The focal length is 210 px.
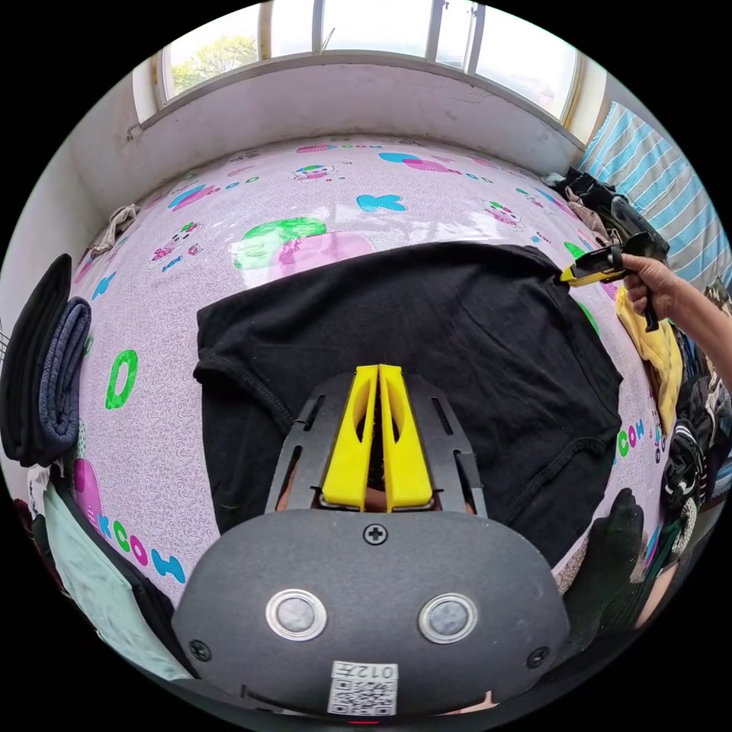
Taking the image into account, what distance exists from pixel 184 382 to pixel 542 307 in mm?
416

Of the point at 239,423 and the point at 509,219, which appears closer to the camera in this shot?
the point at 239,423

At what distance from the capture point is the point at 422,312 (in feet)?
0.638

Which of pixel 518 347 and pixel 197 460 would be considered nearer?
pixel 197 460

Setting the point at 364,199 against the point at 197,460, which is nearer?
the point at 197,460

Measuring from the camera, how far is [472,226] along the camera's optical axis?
28.4 centimetres

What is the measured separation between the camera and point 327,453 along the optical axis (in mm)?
74

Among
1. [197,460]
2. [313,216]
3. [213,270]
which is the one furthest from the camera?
[313,216]

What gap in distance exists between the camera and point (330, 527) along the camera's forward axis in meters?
0.047

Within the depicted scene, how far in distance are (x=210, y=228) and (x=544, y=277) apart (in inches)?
21.83

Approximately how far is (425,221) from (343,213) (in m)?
0.127

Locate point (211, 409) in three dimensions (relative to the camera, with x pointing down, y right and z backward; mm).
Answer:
(34, -133, -152)

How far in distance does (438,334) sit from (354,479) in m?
0.156

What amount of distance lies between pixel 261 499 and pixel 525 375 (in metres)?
0.253

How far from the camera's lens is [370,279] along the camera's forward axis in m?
0.204

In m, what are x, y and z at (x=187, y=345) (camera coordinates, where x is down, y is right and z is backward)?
(-0.026, -0.191, -0.179)

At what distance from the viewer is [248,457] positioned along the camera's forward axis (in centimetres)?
14.1

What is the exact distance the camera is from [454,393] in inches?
6.55

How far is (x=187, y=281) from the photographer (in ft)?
0.705

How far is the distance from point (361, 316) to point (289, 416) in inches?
4.17

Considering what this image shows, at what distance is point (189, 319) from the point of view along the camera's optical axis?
0.626 ft

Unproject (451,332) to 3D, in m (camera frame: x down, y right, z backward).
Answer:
(-0.035, 0.078, -0.188)

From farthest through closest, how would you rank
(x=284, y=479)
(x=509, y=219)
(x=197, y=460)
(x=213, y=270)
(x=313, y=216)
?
(x=509, y=219), (x=313, y=216), (x=213, y=270), (x=197, y=460), (x=284, y=479)
